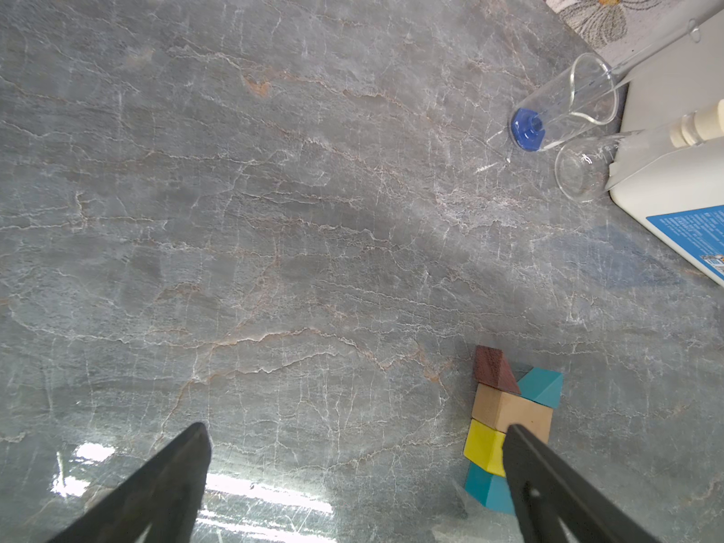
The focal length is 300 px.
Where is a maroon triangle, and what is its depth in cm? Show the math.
Pixel: (494, 374)
Edges: (494, 387), (502, 352)
Size in the image = sqrt((502 - 494)^2 + (387 - 352)^2) = 36 px
Actual size: about 2.8 cm
Distance from the camera = focal length * actual size / size in the image = 300 * 2.8 / 36 = 23.3 cm
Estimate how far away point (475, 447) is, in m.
0.25
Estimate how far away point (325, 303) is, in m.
0.23
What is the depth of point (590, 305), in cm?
33.3
